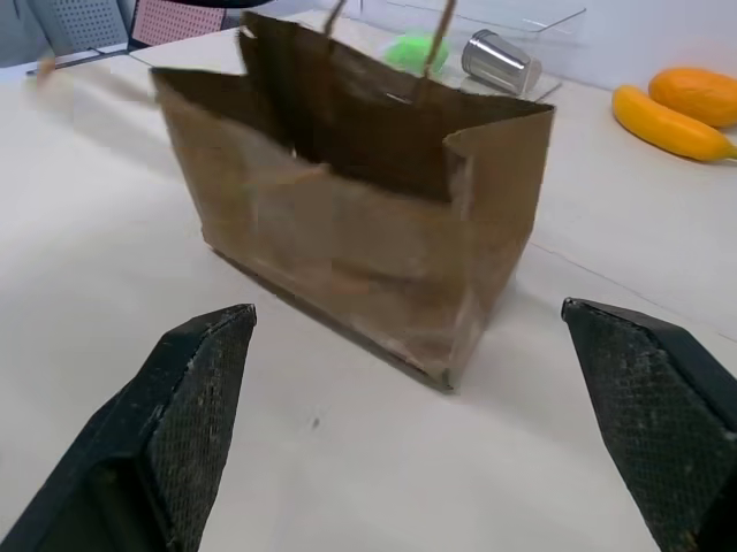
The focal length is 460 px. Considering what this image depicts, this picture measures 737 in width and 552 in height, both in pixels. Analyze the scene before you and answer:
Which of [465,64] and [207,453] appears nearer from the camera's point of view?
[207,453]

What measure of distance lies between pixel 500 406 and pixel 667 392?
0.589 ft

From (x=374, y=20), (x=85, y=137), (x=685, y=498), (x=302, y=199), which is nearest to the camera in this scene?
(x=685, y=498)

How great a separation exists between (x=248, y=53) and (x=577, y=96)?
490 millimetres

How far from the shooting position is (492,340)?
27.2cm

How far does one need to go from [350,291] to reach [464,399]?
8.3 cm

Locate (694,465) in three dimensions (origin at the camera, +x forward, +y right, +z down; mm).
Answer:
(62, 45, 25)

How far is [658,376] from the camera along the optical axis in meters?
0.069

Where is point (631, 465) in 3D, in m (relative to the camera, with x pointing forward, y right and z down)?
(0.076, 0.045, 0.031)

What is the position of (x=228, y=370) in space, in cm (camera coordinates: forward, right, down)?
(8.5, -2.5, 1.7)

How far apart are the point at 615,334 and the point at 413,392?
0.565 feet

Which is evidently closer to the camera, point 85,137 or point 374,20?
point 85,137

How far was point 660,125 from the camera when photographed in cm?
48.2

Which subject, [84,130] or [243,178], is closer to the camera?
[243,178]

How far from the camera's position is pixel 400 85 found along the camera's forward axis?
0.762ft

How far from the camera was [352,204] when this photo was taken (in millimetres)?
203

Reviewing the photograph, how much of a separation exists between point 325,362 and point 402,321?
5.4 cm

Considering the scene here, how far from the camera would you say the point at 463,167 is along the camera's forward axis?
0.169 meters

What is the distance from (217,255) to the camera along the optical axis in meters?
0.327

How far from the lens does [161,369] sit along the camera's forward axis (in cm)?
6.7

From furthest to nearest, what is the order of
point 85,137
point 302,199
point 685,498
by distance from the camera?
point 85,137
point 302,199
point 685,498

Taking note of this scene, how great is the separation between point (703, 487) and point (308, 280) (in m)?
0.217

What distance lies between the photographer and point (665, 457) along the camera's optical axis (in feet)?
0.221
